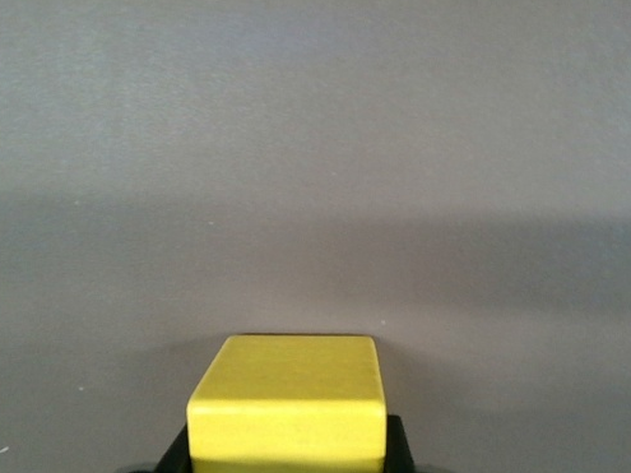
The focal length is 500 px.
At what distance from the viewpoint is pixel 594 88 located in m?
0.152

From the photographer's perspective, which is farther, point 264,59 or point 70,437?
point 70,437

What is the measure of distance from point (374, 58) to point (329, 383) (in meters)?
0.100

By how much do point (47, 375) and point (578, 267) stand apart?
0.191m

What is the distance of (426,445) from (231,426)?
84 millimetres

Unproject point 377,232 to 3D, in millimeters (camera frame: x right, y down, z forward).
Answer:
(21, -1, 164)

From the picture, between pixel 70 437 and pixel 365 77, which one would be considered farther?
pixel 70 437

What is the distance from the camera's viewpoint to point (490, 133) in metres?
0.156

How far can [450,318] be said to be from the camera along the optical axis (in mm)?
166

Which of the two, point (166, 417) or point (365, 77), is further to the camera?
point (166, 417)

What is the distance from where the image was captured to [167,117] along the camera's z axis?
0.164 m

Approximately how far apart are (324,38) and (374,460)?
124mm

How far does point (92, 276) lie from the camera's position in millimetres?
174

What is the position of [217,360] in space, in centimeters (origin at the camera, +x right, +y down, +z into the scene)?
(-3.0, 3.8, 15.1)

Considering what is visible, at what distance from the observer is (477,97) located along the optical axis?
0.155m

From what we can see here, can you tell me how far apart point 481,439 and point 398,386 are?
0.036 metres

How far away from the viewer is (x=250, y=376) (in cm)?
13.8

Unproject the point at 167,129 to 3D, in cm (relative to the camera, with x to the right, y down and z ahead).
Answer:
(-4.8, -3.5, 16.4)

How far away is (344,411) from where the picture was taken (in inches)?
4.78

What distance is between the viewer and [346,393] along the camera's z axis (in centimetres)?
12.8
